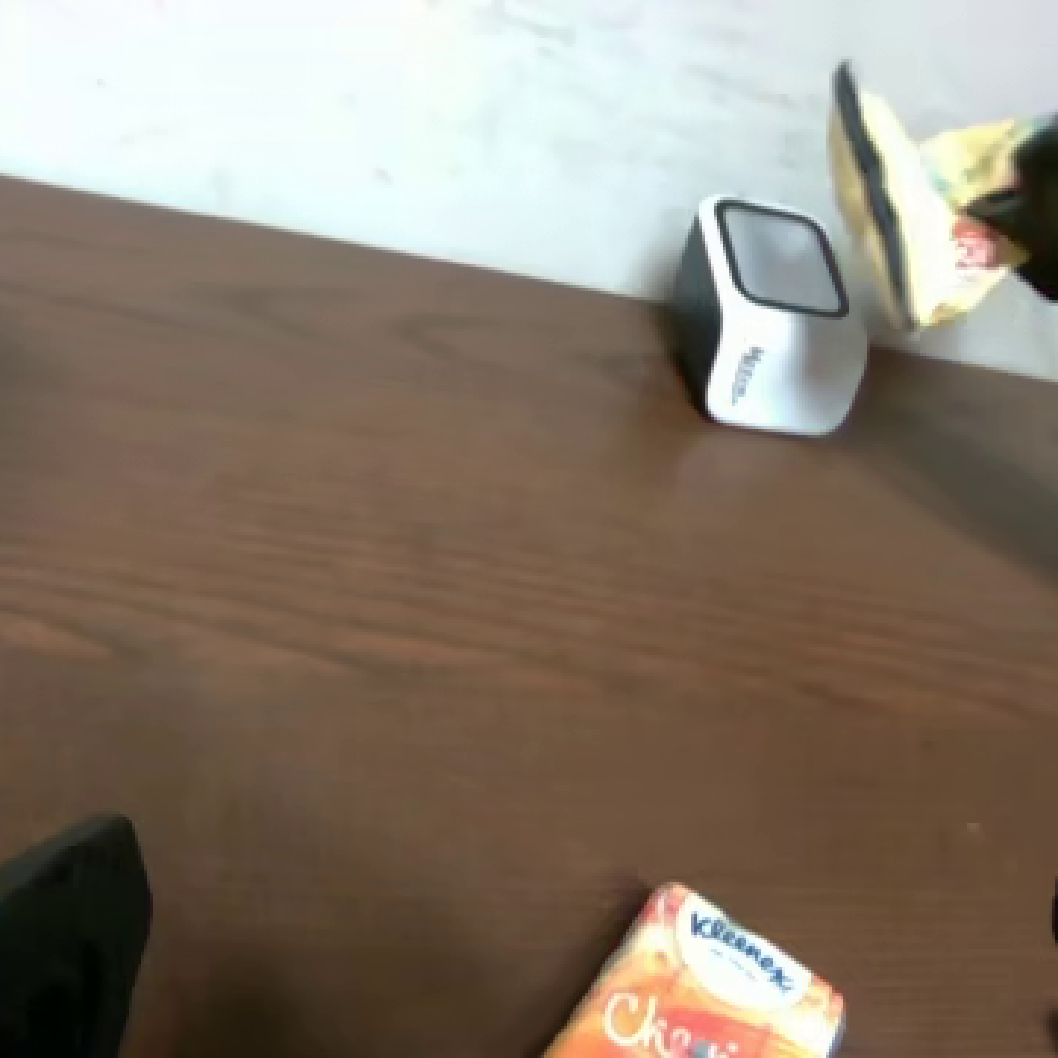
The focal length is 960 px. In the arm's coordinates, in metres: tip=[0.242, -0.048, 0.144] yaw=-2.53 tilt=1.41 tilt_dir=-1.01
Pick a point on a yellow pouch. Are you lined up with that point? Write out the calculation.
Yellow pouch: at (915, 192)
Spot straight below the gripper: below the picture
Error right in the picture ≈ 0.133 m
Error up in the picture ≈ 0.338 m
Picture right, in the arm's axes = (cos(yaw), sin(yaw)) = (cos(-2.53), sin(-2.53)) = (-0.819, -0.574)
Picture up, in the arm's axes = (-sin(yaw), cos(yaw)) = (0.574, -0.819)
Move = error right × picture right + error up × picture up = 0.133 × (-0.819, -0.574) + 0.338 × (0.574, -0.819) = (0.085, -0.353) m
Goal = tip + move = (0.242, -0.048) + (0.085, -0.353) = (0.327, -0.401) m
Distance to move = √(0.085² + (-0.353)²) = 0.363 m
Lined up (within 0.02 m)? 0.363 ≥ 0.02, so no
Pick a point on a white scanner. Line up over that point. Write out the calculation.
White scanner: at (771, 318)
Spot straight below the gripper: below the picture
Error right in the picture ≈ 0.117 m
Error up in the picture ≈ 0.398 m
Picture right, in the arm's axes = (cos(yaw), sin(yaw)) = (cos(-2.53), sin(-2.53)) = (-0.819, -0.574)
Picture up, in the arm's axes = (-sin(yaw), cos(yaw)) = (0.574, -0.819)
Move = error right × picture right + error up × picture up = 0.117 × (-0.819, -0.574) + 0.398 × (0.574, -0.819) = (0.133, -0.393) m
Goal = tip + move = (0.242, -0.048) + (0.133, -0.393) = (0.375, -0.441) m
Distance to move = √(0.133² + (-0.393)²) = 0.415 m
Lined up already (within 0.02 m)? 0.415 ≥ 0.02, so no
